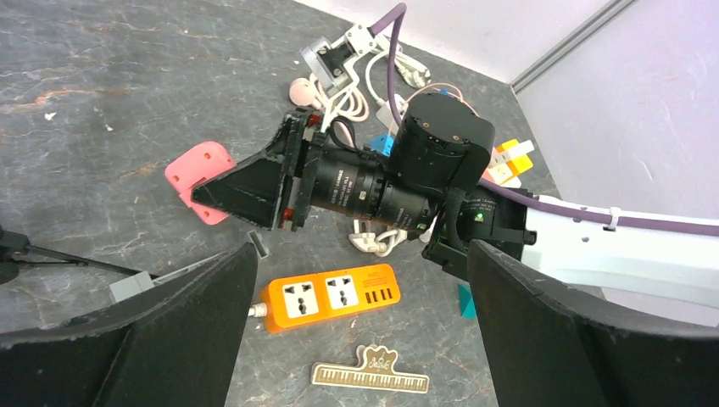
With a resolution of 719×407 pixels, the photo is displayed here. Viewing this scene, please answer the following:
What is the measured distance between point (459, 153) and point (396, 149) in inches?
1.85

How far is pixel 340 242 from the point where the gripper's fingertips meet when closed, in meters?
0.322

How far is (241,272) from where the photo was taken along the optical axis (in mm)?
130

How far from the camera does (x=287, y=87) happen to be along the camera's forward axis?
1.760 ft

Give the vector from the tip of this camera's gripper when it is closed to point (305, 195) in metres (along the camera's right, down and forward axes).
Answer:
(-0.045, -0.026, 0.139)

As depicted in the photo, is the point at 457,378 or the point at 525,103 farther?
the point at 525,103

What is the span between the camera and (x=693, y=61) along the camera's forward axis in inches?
27.39

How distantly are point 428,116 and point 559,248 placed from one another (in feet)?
0.465

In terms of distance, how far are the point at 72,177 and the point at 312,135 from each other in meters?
0.245

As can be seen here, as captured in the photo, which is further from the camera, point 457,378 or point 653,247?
point 457,378

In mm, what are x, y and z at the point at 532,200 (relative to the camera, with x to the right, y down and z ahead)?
(138, -3, 302)

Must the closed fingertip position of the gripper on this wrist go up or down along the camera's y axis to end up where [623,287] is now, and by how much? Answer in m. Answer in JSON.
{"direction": "down", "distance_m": 0.046}

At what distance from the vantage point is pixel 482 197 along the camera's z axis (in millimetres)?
313

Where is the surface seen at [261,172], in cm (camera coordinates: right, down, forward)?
(-8.4, -2.6, 29.6)

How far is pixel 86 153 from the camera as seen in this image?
1.168 feet

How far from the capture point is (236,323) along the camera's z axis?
124mm

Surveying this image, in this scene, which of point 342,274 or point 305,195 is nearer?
point 305,195

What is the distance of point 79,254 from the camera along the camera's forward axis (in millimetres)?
318

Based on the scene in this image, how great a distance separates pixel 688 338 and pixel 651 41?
3.163 ft

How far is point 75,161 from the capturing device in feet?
1.141

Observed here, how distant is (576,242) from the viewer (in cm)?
27.3

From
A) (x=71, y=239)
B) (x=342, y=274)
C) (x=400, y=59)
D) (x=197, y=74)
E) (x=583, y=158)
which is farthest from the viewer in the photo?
(x=583, y=158)

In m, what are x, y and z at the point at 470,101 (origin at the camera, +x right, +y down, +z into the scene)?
(0.237, -0.231, 0.819)

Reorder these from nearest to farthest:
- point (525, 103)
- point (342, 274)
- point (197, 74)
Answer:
point (342, 274), point (197, 74), point (525, 103)

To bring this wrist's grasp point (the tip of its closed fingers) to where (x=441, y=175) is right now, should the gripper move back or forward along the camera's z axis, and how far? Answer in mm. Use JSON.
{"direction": "forward", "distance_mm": 120}

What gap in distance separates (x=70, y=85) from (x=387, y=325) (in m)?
0.436
